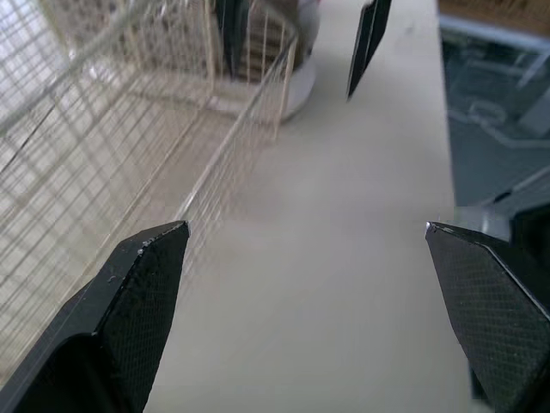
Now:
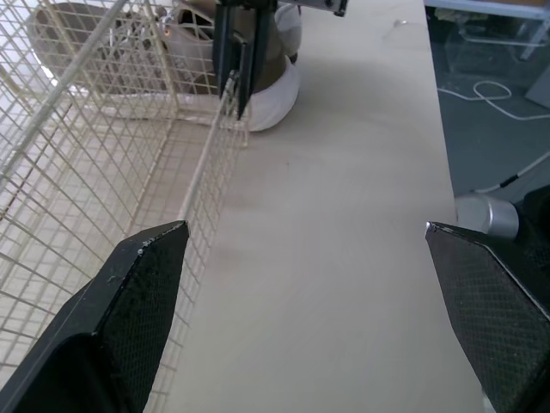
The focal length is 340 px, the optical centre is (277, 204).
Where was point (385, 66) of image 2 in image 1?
[396, 70]
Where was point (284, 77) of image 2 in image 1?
[301, 70]
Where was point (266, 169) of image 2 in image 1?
[276, 156]
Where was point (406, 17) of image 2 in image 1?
[418, 26]
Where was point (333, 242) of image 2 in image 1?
[338, 230]
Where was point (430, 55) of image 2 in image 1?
[440, 64]
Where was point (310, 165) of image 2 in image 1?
[319, 156]
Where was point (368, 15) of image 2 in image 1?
hidden
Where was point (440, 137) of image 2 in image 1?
[446, 141]
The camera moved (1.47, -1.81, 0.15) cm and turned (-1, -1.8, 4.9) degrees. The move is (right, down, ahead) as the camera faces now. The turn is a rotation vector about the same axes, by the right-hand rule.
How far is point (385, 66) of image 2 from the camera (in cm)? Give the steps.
In image 1: (396, 70)
Lens distortion: small
Without the rotation = (396, 70) rotated by (1, 1.8, -4.9) degrees = (397, 51)
Shift in y = 51 - 66 = -15 px
Pixels from centre = 51 - 204 = -153 px
Depth = (focal length * move down - pixels from centre * move ahead) / shift = (340 * (-1.81) - (-153) * 0.15) / (-15) = (-615.4 - (-22.95)) / (-15) = -592.45 / (-15) = 39.5 cm
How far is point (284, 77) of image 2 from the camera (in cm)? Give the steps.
In image 1: (301, 70)
Lens distortion: small
Without the rotation = (301, 70) rotated by (1, 1.8, -4.9) degrees = (300, 61)
Shift in x = 300 - 284 = 16 px
Pixels from centre = 300 - 277 = 23 px
Depth = (focal length * move right - pixels from centre * move ahead) / shift = (340 * 1.47 - 23 * 0.15) / 16 = (499.8 - 3.45) / 16 = 496.35 / 16 = 31.0 cm
